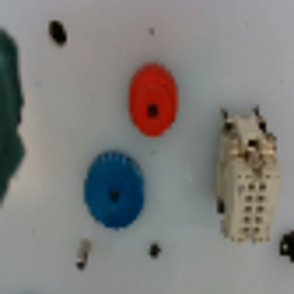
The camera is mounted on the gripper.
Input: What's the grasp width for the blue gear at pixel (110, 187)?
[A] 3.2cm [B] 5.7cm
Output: B
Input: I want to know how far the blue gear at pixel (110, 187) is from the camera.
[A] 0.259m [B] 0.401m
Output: A
